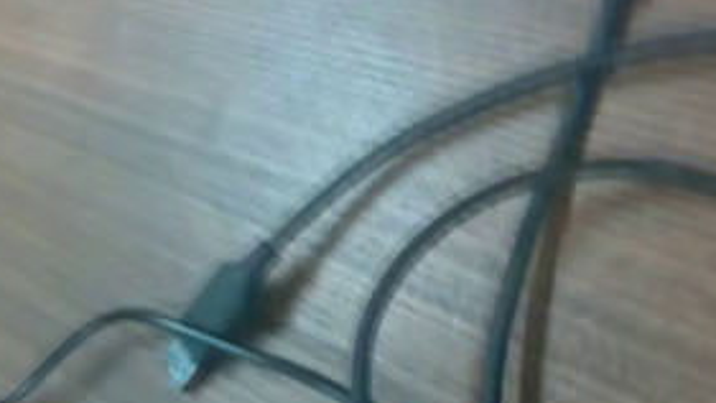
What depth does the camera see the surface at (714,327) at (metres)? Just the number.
0.161
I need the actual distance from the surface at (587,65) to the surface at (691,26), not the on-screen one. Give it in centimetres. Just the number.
2.0
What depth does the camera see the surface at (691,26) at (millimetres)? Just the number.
176
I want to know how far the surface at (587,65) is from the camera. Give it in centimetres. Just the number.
18.2
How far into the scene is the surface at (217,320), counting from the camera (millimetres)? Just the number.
208
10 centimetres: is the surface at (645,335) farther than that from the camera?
yes
